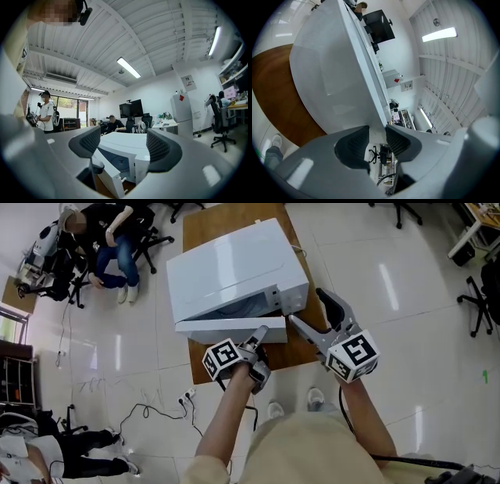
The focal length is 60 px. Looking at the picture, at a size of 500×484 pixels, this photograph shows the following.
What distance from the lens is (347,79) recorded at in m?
0.07

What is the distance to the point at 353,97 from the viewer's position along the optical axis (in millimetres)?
77

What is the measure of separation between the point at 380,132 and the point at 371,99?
0.07m

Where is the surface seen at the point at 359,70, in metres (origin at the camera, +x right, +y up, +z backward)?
(-0.019, 0.032, -0.062)

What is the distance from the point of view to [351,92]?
0.244 ft

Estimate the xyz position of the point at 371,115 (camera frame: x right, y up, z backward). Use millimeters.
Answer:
(-8, -26, -87)

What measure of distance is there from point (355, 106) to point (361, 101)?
0.01 meters

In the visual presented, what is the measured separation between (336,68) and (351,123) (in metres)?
0.09

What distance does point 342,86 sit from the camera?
0.07 meters

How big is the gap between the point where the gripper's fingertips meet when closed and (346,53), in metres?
0.13

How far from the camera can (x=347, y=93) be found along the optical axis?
7.5cm

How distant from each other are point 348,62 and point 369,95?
0.05 metres

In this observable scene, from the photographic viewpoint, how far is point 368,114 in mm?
86

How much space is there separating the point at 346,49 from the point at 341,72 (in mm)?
28

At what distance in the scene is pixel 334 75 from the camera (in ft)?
0.22

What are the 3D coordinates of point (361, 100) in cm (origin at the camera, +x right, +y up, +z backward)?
(-2.1, -0.3, -7.8)

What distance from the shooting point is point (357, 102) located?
0.260ft

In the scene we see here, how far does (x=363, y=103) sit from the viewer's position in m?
0.08

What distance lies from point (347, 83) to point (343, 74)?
0.01 m

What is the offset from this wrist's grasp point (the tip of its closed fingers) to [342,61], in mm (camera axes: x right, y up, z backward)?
(-49, 97, 52)
